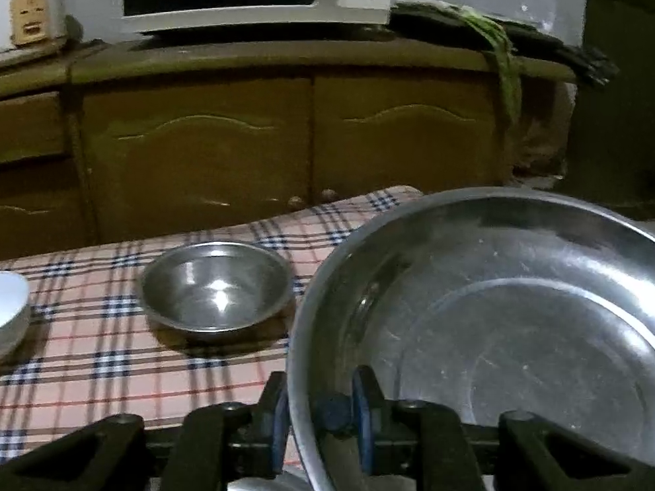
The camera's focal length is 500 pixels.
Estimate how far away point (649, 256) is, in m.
0.209
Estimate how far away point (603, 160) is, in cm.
160.3
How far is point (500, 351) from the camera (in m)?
0.198
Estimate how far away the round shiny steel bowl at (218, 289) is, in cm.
52.6
